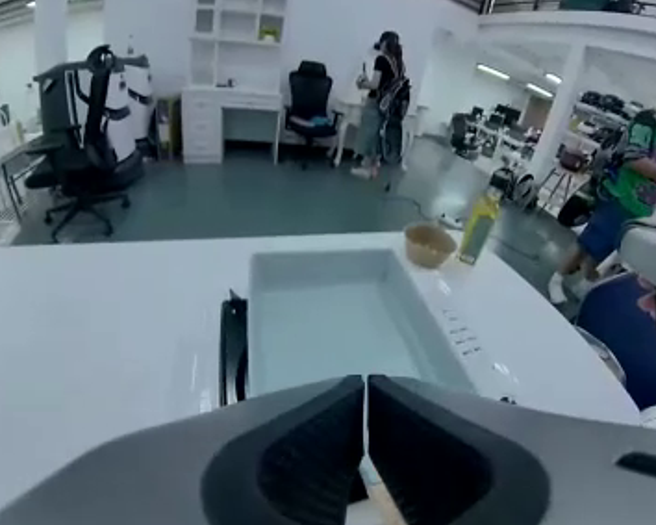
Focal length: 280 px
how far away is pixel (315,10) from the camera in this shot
Around 241.2 centimetres.

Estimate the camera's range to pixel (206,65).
Roughly 251.1 centimetres.

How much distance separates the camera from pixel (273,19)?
234.6 centimetres, roughly.

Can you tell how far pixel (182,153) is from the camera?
282.1 centimetres, roughly.

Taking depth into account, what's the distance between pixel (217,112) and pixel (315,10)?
approx 160.1 centimetres

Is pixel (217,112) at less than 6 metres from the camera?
yes

